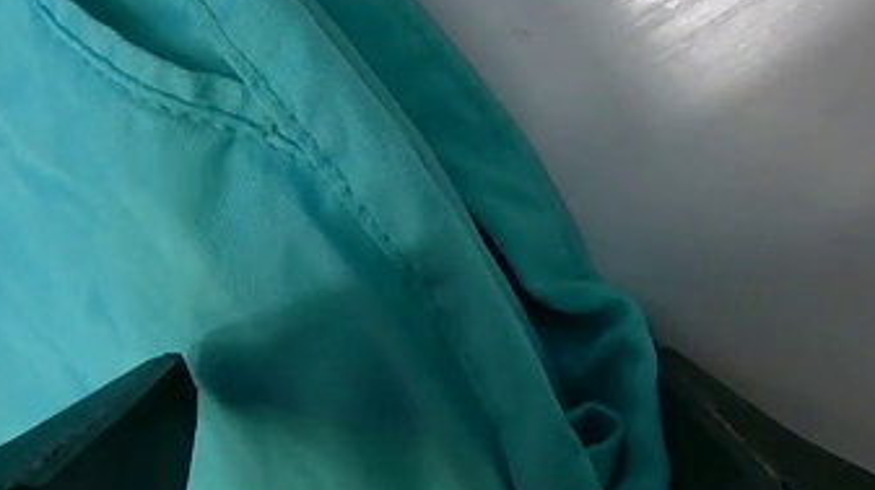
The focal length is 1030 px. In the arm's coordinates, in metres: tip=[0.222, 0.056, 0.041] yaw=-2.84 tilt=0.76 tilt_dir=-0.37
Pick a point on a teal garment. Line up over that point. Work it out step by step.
Teal garment: pixel (24, 89)
Spot straight below the gripper: (413, 373)
Offset right in the picture ≈ -0.068 m
Offset up in the picture ≈ 0.034 m
Picture right, in the arm's axes = (cos(yaw), sin(yaw)) = (cos(-2.84), sin(-2.84)) = (-0.955, -0.297)
Picture up, in the arm's axes = (-sin(yaw), cos(yaw)) = (0.297, -0.955)
Move = offset right * picture right + offset up * picture up = -0.068 * (-0.955, -0.297) + 0.034 * (0.297, -0.955) = (0.075, -0.012) m
Target = tip + move = (0.222, 0.056) + (0.075, -0.012) = (0.297, 0.044) m
Length of the move = sqrt(0.075^2 + (-0.012)^2) = 0.076 m
Lined up before the move (within 0.02 m)? 0.076 >= 0.02, so no
